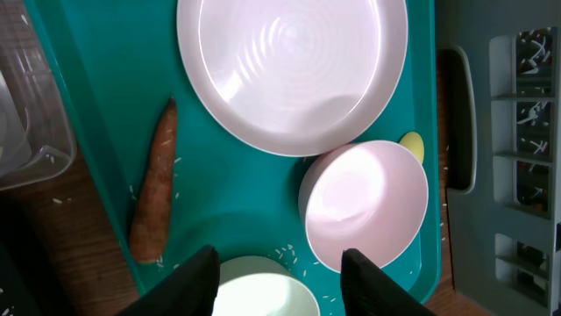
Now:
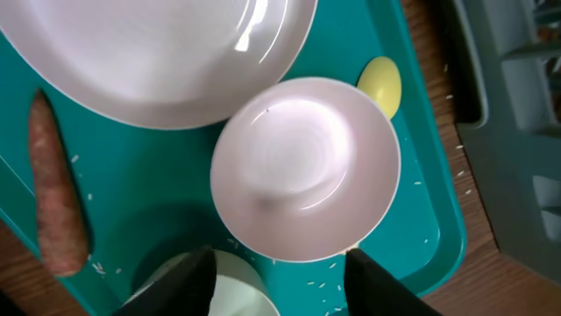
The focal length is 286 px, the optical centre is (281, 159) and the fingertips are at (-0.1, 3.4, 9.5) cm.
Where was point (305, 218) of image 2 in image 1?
[337, 240]
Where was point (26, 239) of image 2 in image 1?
[117, 225]
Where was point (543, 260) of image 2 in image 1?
[488, 295]
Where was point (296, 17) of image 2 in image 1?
[373, 94]
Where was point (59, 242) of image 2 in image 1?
[154, 232]
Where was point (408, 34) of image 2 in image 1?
[436, 120]
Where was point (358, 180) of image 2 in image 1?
[384, 217]
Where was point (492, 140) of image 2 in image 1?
[472, 204]
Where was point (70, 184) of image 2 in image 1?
[171, 182]
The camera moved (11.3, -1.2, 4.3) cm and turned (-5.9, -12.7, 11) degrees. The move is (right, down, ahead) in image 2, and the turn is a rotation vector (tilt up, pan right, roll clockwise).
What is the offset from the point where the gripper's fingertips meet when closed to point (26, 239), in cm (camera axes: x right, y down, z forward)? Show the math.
Same point in image 1: (117, 225)
Lens distortion: small
Without the rotation = (117, 225) rotated by (5.9, 12.7, -11) degrees = (206, 211)
Parallax in x = 206 - 26 = 180 px
Pixels from centre = 206 - 281 = -75 px
Depth = (focal length * move right - pixels from centre * move ahead) / parallax = (286 * 11.3 - (-75) * 4.3) / 180 = (3231.8 - (-322.5)) / 180 = 3554.3 / 180 = 19.7 cm
Right of the camera ~ -17.8 cm
Down from the camera ~ 5.6 cm
From the fingertips = (right, down, depth) - fingertips = (-17.8, 5.6, 19.7) - (-0.1, 3.4, 9.5) = (-17.7, 2.2, 10.2) cm
Between the fingers? no
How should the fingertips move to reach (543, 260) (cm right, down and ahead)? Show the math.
Same point in image 1: (488, 295)
Lens distortion: small
Without the rotation = (488, 295) rotated by (5.9, 12.7, -11) degrees = (619, 231)
Parallax in x = 619 - 543 = 76 px
Pixels from centre = 619 - 281 = 338 px
Depth = (focal length * move right - pixels from centre * move ahead) / parallax = (286 * 11.3 - 338 * 4.3) / 76 = (3231.8 - 1453.4) / 76 = 1778.4 / 76 = 23.4 cm
Right of the camera ~ 21.7 cm
Down from the camera ~ 8.4 cm
From the fingertips = (right, down, depth) - fingertips = (21.7, 8.4, 23.4) - (-0.1, 3.4, 9.5) = (21.8, 5.0, 13.9) cm
Between the fingers? no
